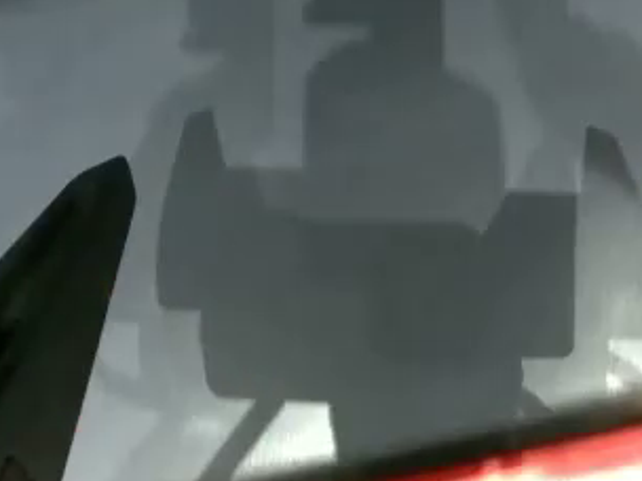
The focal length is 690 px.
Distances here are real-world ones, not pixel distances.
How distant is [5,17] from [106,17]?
2.7cm

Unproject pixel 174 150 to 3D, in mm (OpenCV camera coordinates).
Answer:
(-36, -22, 170)

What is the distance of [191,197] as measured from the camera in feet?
0.556

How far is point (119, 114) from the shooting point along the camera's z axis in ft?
0.565

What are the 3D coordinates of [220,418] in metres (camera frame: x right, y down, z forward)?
(-0.023, 0.042, 0.166)

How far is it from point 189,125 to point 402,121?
0.052 m

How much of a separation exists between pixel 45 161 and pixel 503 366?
0.400 ft

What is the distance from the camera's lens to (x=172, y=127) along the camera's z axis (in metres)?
0.171

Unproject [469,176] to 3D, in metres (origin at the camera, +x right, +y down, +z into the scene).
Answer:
(0.036, -0.015, 0.162)

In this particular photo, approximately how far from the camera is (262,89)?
16.8 centimetres

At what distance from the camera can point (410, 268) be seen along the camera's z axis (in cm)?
16.3

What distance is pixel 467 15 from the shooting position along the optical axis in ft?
0.536

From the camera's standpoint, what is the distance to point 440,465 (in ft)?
0.529

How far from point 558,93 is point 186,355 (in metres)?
0.108

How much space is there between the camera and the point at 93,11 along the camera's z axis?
0.174 metres

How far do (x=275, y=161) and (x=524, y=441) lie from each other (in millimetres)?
88

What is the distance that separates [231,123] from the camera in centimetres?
16.9

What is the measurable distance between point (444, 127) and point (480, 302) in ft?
0.139
